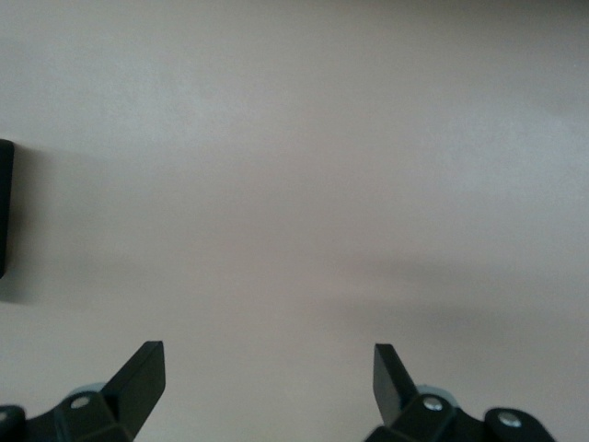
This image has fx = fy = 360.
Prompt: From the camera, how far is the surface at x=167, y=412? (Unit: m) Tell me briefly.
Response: It's about 0.594 metres away.

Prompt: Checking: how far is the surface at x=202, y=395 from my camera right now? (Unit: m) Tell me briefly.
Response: Roughly 0.588 metres from the viewpoint.

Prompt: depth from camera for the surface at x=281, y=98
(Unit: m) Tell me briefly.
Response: Maybe 0.520 metres.

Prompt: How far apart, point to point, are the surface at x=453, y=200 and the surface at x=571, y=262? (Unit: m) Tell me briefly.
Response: 0.213 metres

